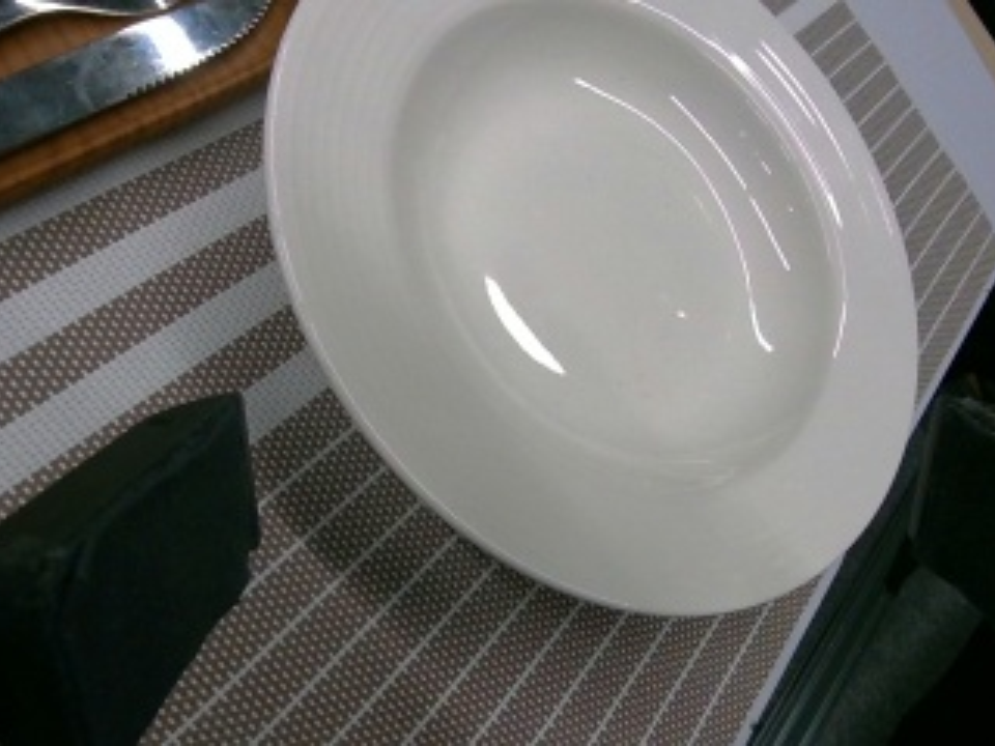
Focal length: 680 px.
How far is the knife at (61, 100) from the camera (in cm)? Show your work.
True size ≈ 1.5 cm
Edge pixels: (45, 64), (73, 124)
Size in the image = √((73 - 45)² + (124 - 64)²) = 66 px
Depth = focal length · true size / size in the image = 680 · 1.5 / 66 = 15.5 cm
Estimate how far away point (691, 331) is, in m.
0.218
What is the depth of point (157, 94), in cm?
16.2
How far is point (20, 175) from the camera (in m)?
0.136
